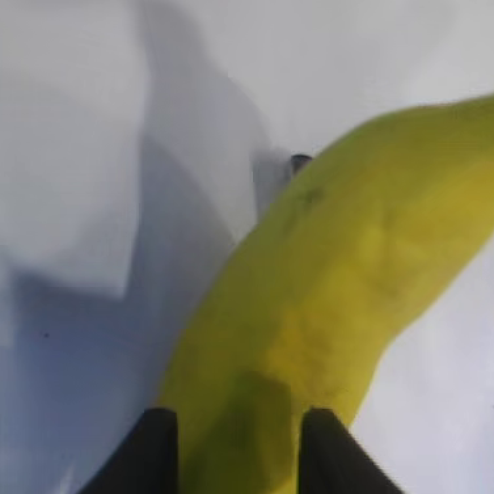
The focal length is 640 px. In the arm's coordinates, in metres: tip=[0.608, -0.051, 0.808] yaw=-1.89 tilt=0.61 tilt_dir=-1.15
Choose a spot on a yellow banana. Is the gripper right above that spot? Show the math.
Yellow banana: pixel (359, 282)
Where the gripper would land: (240, 456)
Gap right in the picture ≈ 0.015 m
Gap up in the picture ≈ 0.032 m
Picture right, in the arm's axes = (cos(yaw), sin(yaw)) = (cos(-1.89), sin(-1.89)) = (-0.314, -0.949)
Picture up, in the arm's axes = (-sin(yaw), cos(yaw)) = (0.949, -0.314)
Move = gap right × picture right + gap up × picture up = 0.015 × (-0.314, -0.949) + 0.032 × (0.949, -0.314) = (0.026, -0.024) m
Goal = tip + move = (0.608, -0.051) + (0.026, -0.024) = (0.634, -0.075) m
Distance to move = √(0.026² + (-0.024)²) = 0.035 m
Lined up (within 0.02 m)? 0.035 ≥ 0.02, so no
